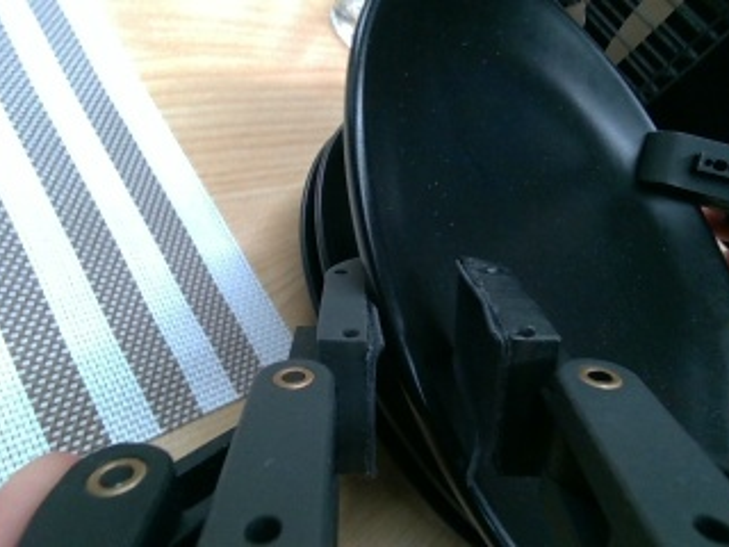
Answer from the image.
[request] Is the separation between point x=94, y=354 and the camera under 20 cm? Write 1 for yes and 0 for no.
[reply] 1
[request] Find the distance between point x=490, y=23 and the camera. I need it in cm.
[reply] ~19.5 cm
[request] Which of point x=108, y=99 and point x=550, y=83 is at the front, depth-wise?
[reply] point x=108, y=99
[request] does the camera sit more than 50 cm from point x=714, y=352
Write 1 for yes and 0 for no.
[reply] 0
[request] What distance separates point x=577, y=215 from the camera? I need it in cm.
[reply] ~20.3 cm
